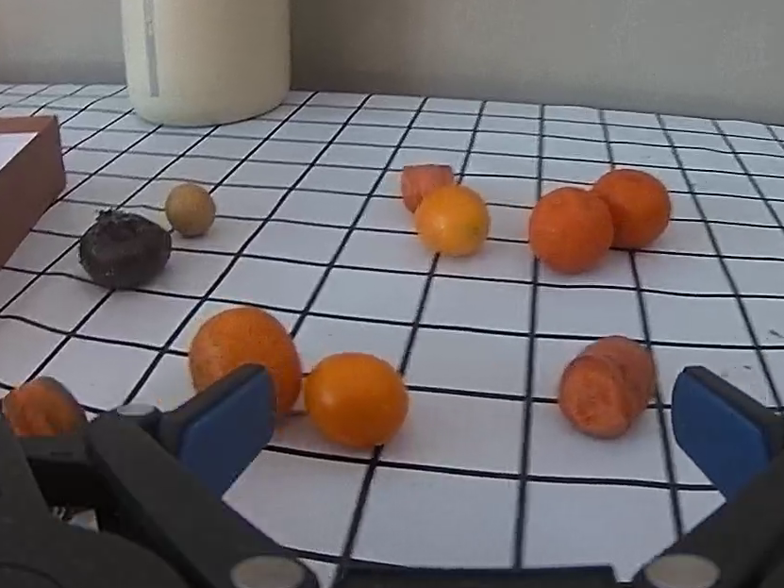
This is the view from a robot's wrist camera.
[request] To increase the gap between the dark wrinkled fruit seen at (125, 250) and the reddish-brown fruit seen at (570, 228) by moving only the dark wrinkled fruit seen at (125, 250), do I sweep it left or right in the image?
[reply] left
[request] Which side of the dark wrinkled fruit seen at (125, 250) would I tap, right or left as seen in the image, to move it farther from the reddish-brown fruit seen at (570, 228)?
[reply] right
